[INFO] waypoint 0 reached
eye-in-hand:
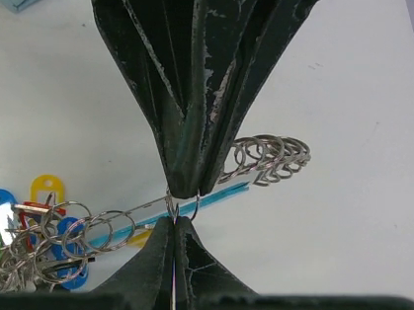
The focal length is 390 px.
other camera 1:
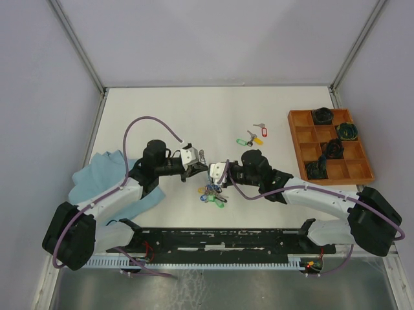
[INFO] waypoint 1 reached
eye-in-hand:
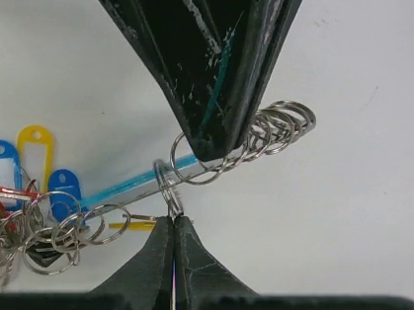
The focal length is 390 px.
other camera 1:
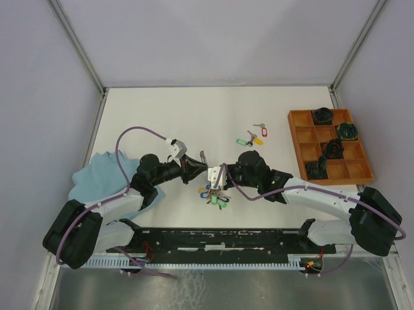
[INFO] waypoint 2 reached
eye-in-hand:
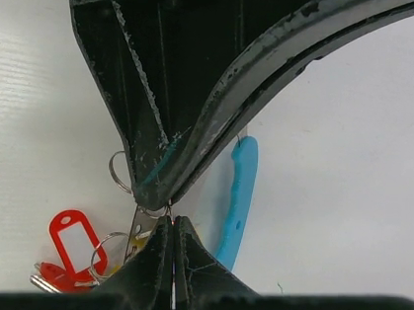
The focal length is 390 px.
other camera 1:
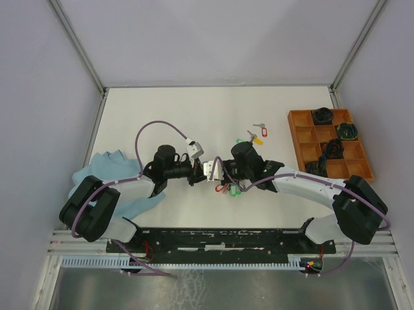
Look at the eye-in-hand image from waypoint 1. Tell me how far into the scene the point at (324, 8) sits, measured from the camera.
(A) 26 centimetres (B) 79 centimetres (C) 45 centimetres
C
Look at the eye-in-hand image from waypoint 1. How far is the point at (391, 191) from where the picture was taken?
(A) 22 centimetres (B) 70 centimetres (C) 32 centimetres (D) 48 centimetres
D
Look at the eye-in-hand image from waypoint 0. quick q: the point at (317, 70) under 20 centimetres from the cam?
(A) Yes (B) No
B
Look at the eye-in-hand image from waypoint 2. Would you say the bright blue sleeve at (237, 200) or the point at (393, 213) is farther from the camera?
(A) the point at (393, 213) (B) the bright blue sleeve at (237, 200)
A
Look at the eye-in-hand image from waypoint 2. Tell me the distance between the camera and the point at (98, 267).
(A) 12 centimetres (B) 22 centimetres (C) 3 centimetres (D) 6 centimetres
B
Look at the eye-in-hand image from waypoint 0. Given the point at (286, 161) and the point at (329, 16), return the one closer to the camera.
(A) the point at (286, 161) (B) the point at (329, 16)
A
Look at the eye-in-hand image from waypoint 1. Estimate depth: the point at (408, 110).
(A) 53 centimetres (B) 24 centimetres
A
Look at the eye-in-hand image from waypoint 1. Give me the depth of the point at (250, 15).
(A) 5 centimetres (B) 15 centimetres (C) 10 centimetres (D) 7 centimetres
C
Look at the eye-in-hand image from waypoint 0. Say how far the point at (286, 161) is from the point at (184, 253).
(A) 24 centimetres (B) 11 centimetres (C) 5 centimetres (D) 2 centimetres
B
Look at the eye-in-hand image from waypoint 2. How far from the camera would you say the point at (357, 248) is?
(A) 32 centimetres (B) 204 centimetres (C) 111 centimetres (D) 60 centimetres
A
